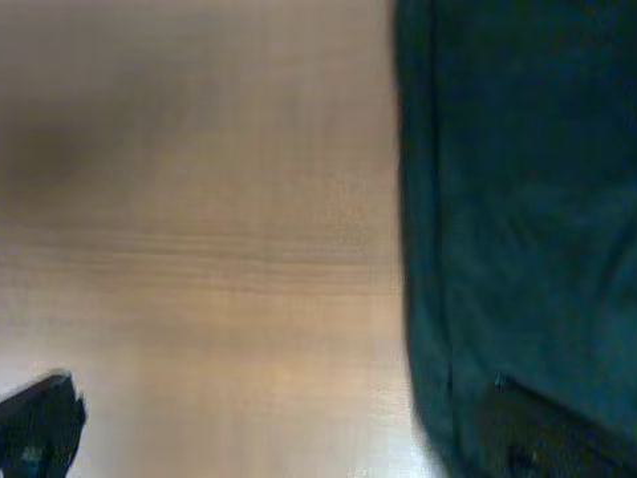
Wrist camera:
### what depth is point (596, 410) at
Measure in inches. No need to be exact. Digits only.
13

### How far does point (250, 53) lie from the point of view of this shot? Measure in inches. No need to be exact. Digits only.
15

### please estimate depth for point (426, 450)
Measure in inches. No need to be exact. Digits only.
13

### I'm wondering how far point (250, 53) is from point (426, 450). Measure in inches. No need to be exact. Digits only.
14

### Could you estimate how far point (250, 421) is from the camera? Measure in inches. No need to be exact. Digits only.
14

### What's the camera depth reading for point (489, 372)? Measure in inches. No need to be exact. Digits only.
13

### How far does the camera sit from point (478, 125)? Measure in inches. No need to be exact. Digits only.
14

### camera to point (272, 424) distance pls
Measure in inches. No need to be exact. Digits only.
14

